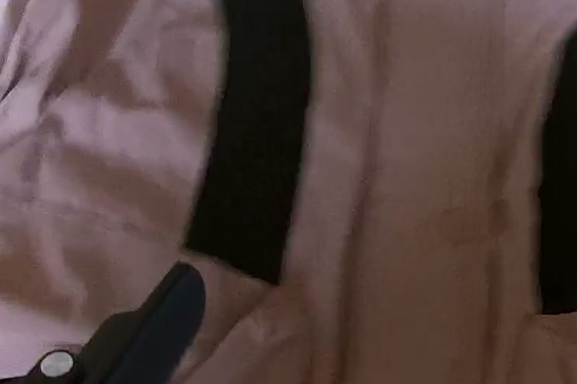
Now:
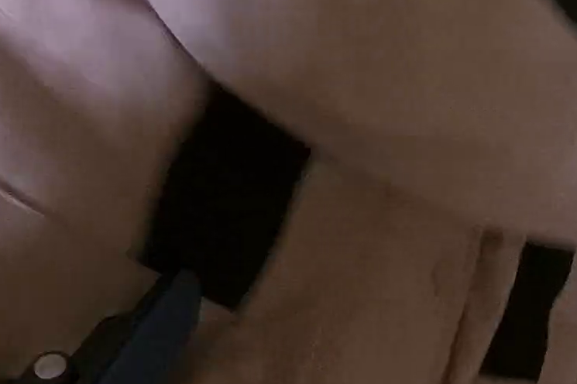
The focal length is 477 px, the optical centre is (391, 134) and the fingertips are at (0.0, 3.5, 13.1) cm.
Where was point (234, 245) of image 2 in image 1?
[258, 231]
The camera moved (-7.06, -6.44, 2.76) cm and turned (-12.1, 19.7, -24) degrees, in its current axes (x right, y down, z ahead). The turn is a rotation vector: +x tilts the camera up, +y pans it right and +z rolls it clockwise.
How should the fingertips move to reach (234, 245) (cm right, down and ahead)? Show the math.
Match in image 1: (258, 231)
Lens distortion: small
Corrected for the turn = (258, 231) rotated by (12.1, -19.7, 24) degrees = (47, 28)
Parallax in y = 28 − 245 = -217 px
Pixels from centre = 28 − 134 = -106 px
Depth = (focal length × move down − pixels from centre × move ahead) ÷ parallax = (477 × (-6.44) − (-106) × 2.76) ÷ (-217) = (-3071.88 − (-292.56)) ÷ (-217) = -2779.32 ÷ (-217) = 12.8 cm
Right of the camera ≈ -4.5 cm
Down from the camera ≈ 3.2 cm
From the fingertips = (right, down, depth) − fingertips = (-4.5, 3.2, 12.8) − (0.0, 3.5, 13.1) = (-4.5, -0.3, -0.3) cm
Is that point where the fingertips would close? maybe
